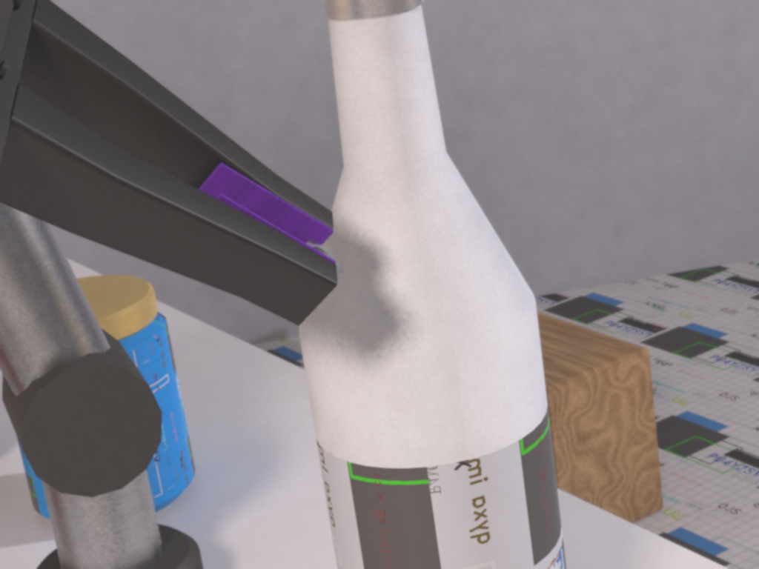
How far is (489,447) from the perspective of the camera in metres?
0.496

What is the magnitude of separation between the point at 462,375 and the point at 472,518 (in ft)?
0.154

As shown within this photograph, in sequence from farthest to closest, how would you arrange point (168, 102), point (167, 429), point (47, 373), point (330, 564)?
point (167, 429)
point (330, 564)
point (47, 373)
point (168, 102)

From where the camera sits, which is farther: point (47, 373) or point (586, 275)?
point (586, 275)

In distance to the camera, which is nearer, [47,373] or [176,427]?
[47,373]

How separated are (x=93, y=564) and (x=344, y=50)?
0.306 meters

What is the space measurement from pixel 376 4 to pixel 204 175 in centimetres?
8.4

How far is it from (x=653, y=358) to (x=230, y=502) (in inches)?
89.78

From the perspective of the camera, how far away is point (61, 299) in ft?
2.164

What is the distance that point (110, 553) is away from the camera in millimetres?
692

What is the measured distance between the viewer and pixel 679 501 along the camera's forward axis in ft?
8.161

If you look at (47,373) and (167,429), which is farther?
(167,429)

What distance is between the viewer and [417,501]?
498 millimetres

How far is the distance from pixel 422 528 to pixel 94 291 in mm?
381

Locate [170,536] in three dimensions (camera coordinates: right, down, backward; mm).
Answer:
(-94, 113, -731)

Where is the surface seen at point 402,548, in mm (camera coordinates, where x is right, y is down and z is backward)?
(7, 82, -505)

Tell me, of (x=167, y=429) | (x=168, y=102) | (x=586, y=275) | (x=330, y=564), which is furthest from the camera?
(x=586, y=275)

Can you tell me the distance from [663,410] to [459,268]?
2.380 metres

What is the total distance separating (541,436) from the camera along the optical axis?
51.4 cm

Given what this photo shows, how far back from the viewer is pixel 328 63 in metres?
3.246

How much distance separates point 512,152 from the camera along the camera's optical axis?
3346mm

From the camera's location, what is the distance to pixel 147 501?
70.3 centimetres

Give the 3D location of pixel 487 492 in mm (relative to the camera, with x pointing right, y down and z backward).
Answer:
(33, 64, -500)
